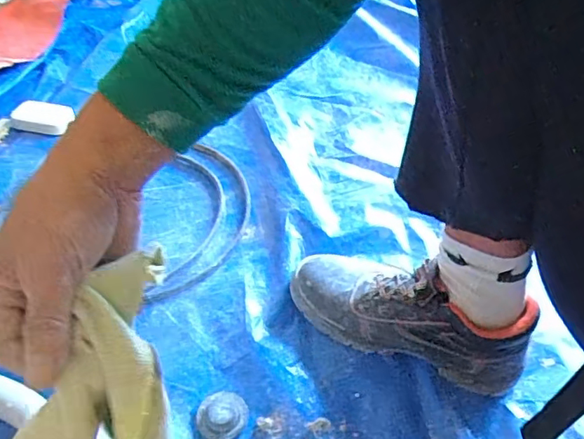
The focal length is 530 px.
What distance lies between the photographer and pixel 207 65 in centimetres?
32.6

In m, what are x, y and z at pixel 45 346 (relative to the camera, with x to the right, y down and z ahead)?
(-0.135, 0.070, 0.293)

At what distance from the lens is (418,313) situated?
0.553m

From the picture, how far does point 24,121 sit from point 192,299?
1.387ft

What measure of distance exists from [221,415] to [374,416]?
16.7 centimetres

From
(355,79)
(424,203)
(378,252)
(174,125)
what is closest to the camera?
(174,125)

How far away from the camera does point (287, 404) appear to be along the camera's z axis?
0.571 m

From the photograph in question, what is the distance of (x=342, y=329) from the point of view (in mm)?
619

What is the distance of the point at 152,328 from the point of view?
624mm

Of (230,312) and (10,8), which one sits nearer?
(230,312)

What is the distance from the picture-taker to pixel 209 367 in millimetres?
604

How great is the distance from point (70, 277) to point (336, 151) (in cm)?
59.7

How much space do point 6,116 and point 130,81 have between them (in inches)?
26.34

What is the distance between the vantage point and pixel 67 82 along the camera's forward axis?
92.2 cm

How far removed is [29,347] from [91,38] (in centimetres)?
86.2

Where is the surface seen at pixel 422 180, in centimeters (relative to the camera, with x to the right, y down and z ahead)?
(11.3, -3.4, 45.2)

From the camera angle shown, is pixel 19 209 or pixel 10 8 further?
pixel 10 8

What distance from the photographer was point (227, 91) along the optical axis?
0.344 m

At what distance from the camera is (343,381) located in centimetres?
60.1

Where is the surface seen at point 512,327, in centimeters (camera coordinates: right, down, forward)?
(22.2, 10.9, 52.3)

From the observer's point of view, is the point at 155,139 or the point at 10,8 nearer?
the point at 155,139

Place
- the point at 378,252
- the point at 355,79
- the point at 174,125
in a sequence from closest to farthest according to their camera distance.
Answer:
the point at 174,125 < the point at 378,252 < the point at 355,79

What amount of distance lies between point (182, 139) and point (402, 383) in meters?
0.405
